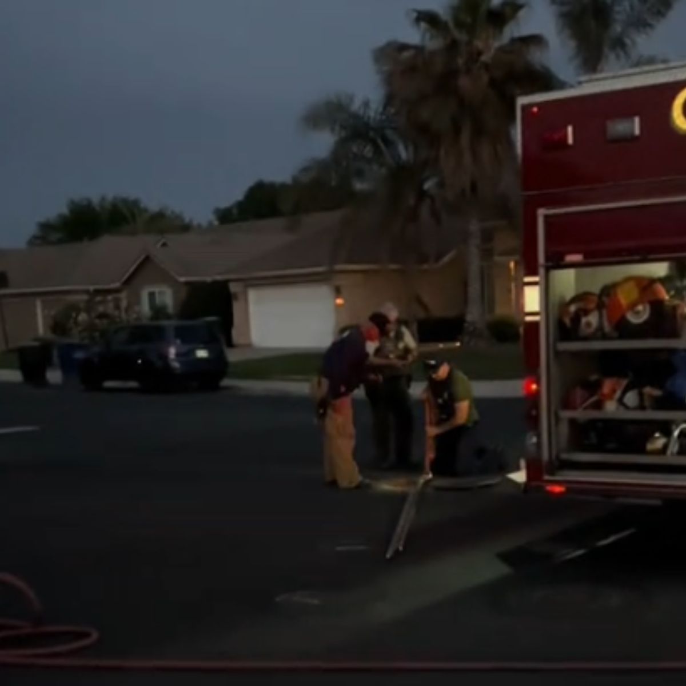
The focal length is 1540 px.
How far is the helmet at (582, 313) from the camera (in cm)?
984.4
